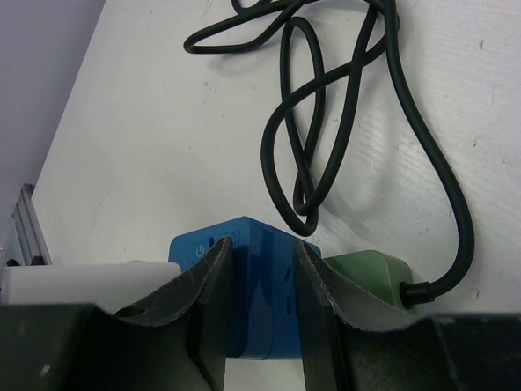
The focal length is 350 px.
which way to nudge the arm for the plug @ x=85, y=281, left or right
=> Left, that's it.
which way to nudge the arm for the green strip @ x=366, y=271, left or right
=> Right, that's it.
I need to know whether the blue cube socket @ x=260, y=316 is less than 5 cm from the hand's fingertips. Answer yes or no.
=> Yes
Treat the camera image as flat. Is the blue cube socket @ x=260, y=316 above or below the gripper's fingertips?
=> The blue cube socket @ x=260, y=316 appears below the gripper's fingertips in the camera image.
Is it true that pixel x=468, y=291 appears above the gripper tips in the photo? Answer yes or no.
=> No.
